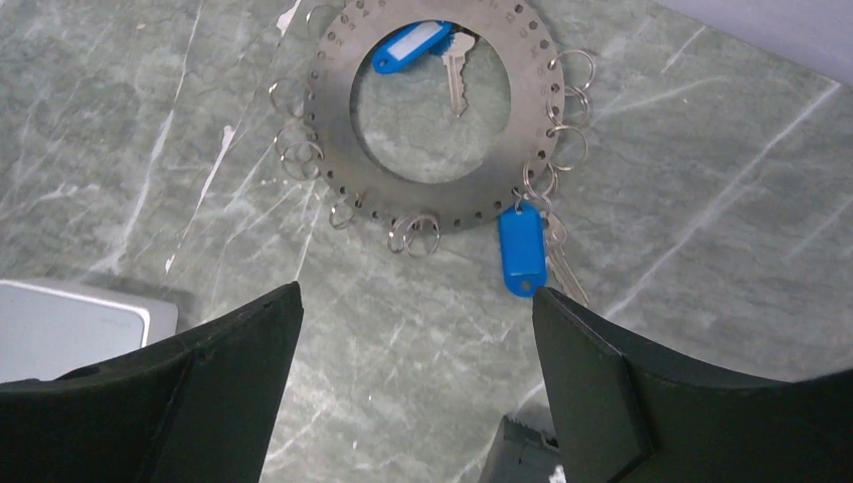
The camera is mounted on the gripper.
Which way do you shift the gripper sideways to widen the gap between it and the blue-headed key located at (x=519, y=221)?

Left.

Horizontally, relative to the white rounded-corner box located at (x=72, y=324), is the blue-headed key left or right in the picture?

Right.

On the screen, to get to the white rounded-corner box located at (x=72, y=324), which vertical direction does the blue-headed key need to take?

Down.

